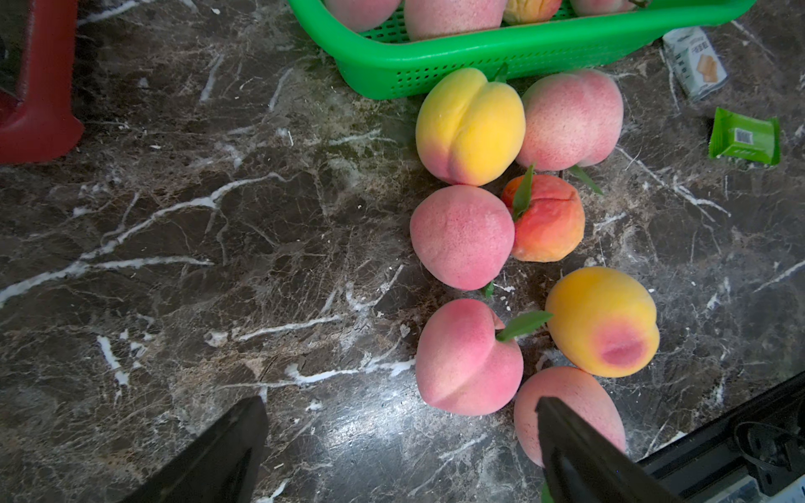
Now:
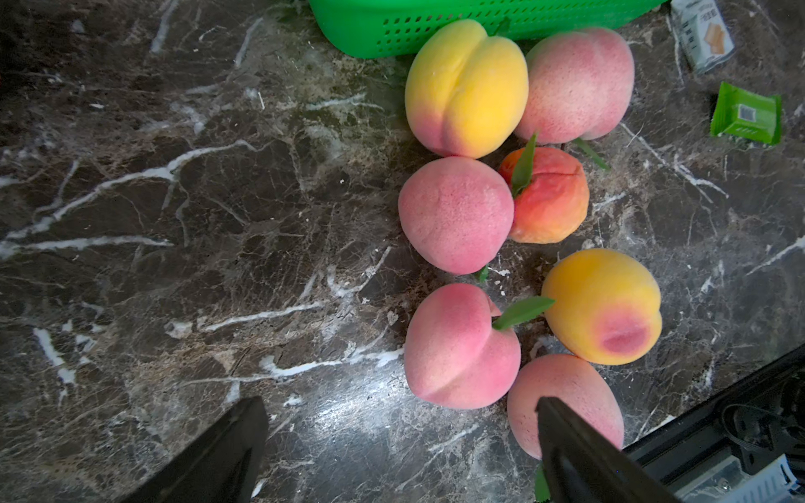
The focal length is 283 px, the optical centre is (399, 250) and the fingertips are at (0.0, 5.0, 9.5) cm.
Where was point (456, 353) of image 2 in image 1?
[462, 362]
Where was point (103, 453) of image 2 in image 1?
[149, 449]
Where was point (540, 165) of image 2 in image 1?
[538, 191]
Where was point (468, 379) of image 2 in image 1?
[474, 386]
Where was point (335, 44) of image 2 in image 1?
[354, 88]
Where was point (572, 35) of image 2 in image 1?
[564, 77]
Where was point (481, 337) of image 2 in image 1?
[485, 348]
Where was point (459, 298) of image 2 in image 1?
[465, 312]
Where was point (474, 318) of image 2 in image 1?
[478, 330]
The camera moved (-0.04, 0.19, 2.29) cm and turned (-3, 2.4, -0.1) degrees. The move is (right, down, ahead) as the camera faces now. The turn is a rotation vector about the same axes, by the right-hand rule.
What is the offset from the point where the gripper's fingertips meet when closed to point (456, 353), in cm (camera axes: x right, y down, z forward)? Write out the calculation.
Same point in image 1: (462, 362)
Lens distortion: small
With the camera's turn undone = (462, 362) rotated by (3, -2.4, 0.1) degrees = (448, 344)
Disparity in y = 344 - 353 = -9 px, too small to triangulate
Depth by eye ≈ 16.5 cm
Right of the camera ≈ 3.3 cm
Down from the camera ≈ 5.6 cm
From the fingertips = (right, down, depth) - fingertips = (3.3, 5.6, 16.5) - (0.0, 5.0, 9.5) = (3.3, 0.6, 7.0) cm
Is that point where the fingertips would close? no
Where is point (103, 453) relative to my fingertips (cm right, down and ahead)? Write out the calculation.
Same point in image 1: (149, 449)
Lens distortion: small
With the camera's turn undone = (149, 449) rotated by (3, -2.4, 0.1) degrees = (136, 434)
Disparity in x = 136 - 103 = 33 px
Pixels from centre = 136 - 399 = -263 px
Depth = (focal length × move right - pixels from centre × move ahead) / disparity = (283 × (-0.04) - (-263) × 2.29) / 33 = (-11.32 - (-602.27)) / 33 = 590.95 / 33 = 17.9 cm
Right of the camera ≈ -18.8 cm
Down from the camera ≈ 12.1 cm
From the fingertips = (right, down, depth) - fingertips = (-18.8, 12.1, 17.9) - (0.0, 5.0, 9.5) = (-18.8, 7.1, 8.4) cm
Is that point where the fingertips would close? no
